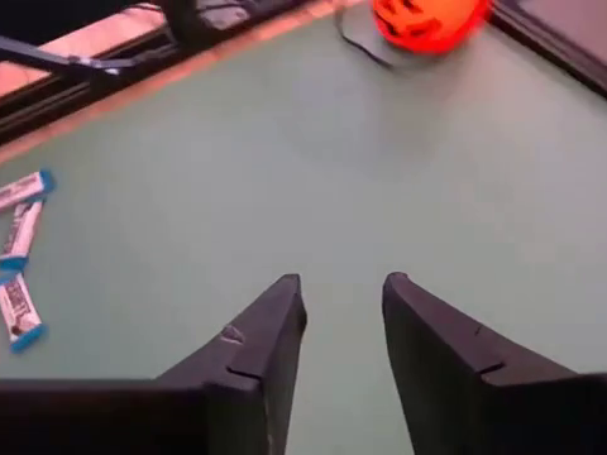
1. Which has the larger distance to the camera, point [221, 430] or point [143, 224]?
Point [143, 224]
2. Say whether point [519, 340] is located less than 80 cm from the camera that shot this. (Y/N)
Y
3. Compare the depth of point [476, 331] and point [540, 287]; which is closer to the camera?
Point [476, 331]
